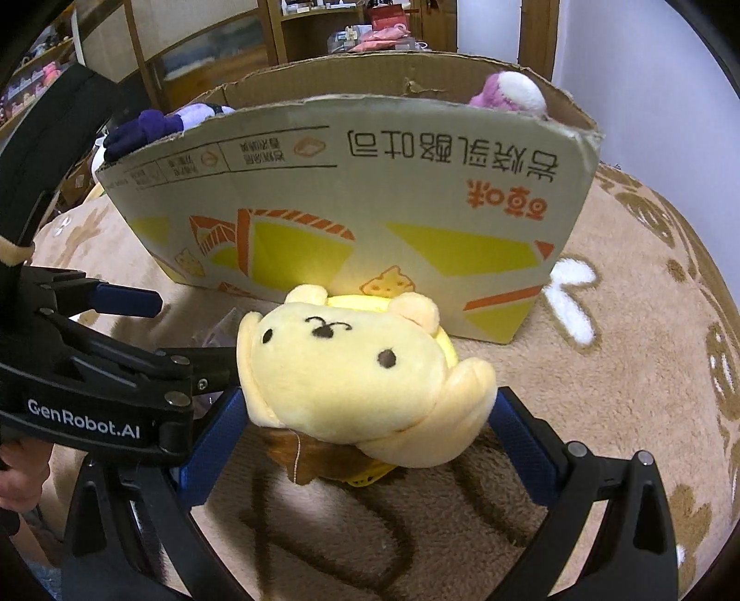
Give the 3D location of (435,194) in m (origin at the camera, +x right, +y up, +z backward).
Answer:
(0.019, 0.032, -0.075)

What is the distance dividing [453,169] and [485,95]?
0.054 m

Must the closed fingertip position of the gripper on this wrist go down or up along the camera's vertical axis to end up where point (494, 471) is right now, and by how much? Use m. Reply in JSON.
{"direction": "down", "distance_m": 0.032}

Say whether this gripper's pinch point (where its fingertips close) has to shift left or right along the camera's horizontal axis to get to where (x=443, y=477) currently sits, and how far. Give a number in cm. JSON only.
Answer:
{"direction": "right", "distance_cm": 2.9}

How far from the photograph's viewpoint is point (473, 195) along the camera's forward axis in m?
0.071

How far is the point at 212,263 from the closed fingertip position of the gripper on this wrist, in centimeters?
10.9

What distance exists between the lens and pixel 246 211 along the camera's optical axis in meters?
0.101

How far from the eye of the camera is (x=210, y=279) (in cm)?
16.0

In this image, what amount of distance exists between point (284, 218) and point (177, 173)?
53mm

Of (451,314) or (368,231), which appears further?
(451,314)

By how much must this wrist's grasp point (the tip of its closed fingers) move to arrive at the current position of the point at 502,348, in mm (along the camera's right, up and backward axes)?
(65, 16, -1)

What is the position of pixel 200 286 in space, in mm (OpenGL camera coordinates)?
(-116, 14, -171)

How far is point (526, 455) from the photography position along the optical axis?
72mm

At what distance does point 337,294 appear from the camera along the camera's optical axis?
0.133 meters

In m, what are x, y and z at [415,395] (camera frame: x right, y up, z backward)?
(0.015, -0.029, -0.087)

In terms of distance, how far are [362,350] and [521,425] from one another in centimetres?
5.9

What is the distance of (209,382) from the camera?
9.5 centimetres

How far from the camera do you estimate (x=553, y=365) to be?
4.71 inches

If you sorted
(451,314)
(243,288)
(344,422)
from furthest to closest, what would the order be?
(243,288) → (451,314) → (344,422)

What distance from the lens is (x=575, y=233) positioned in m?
0.168

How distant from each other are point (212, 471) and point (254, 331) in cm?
5.9

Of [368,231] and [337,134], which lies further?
[368,231]

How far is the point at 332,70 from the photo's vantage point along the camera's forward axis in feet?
0.498

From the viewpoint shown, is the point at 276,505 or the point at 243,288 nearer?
the point at 276,505

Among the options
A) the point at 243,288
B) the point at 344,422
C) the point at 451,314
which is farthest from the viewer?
the point at 243,288

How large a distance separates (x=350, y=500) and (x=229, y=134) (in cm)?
14.2

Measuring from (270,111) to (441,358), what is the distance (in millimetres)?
97
